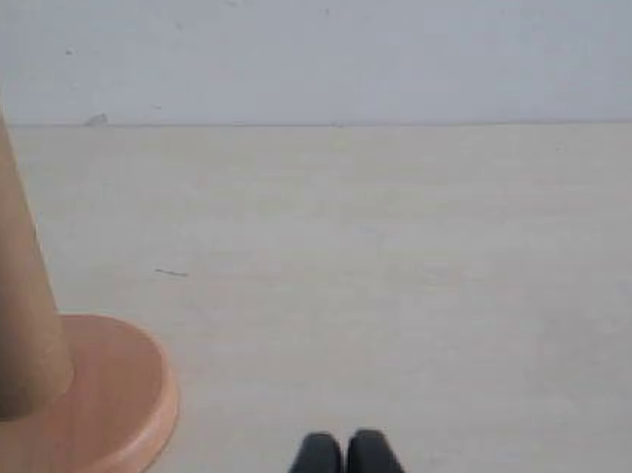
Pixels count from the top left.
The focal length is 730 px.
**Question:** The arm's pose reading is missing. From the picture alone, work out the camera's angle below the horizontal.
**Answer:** 31 degrees

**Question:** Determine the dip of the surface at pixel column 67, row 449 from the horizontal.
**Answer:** 3 degrees

